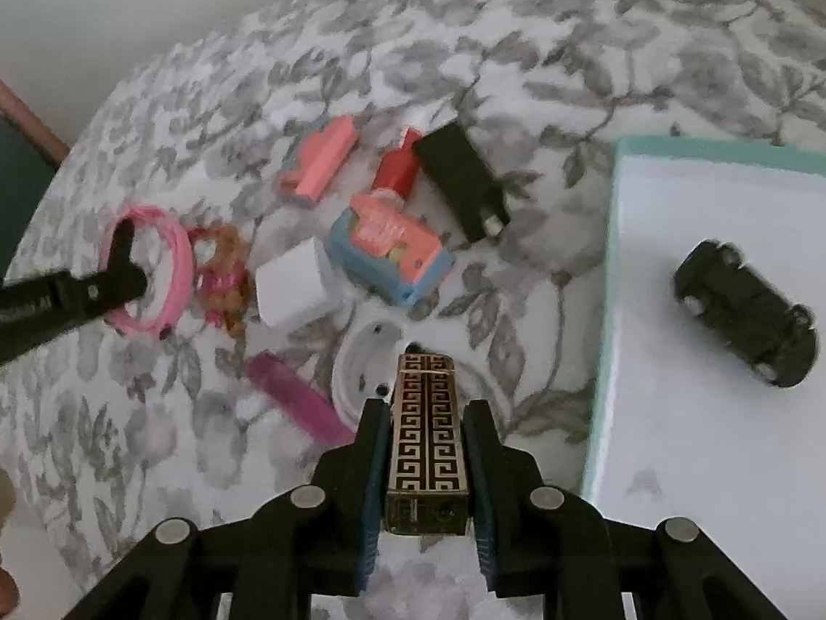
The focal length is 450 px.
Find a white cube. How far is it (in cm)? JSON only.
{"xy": [290, 288], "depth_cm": 23.4}
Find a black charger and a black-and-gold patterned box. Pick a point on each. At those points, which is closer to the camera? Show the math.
Black charger: pixel (460, 190), depth ≈ 20.8 cm
Black-and-gold patterned box: pixel (429, 437), depth ≈ 10.3 cm
Comparison: 10.3 < 20.8
Closer: black-and-gold patterned box
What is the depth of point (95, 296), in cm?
14.2
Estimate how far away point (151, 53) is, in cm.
67.1
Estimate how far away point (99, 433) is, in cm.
28.0
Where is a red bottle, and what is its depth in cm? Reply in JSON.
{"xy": [399, 168], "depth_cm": 25.3}
